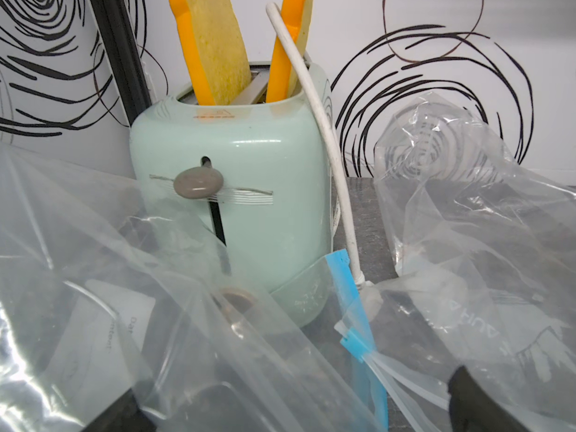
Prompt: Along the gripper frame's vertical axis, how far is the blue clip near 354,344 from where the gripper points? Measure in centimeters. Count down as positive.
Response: 3.4

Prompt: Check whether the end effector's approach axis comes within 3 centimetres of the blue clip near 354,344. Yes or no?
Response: No

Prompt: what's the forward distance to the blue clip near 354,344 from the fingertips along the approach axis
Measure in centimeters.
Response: 4.8

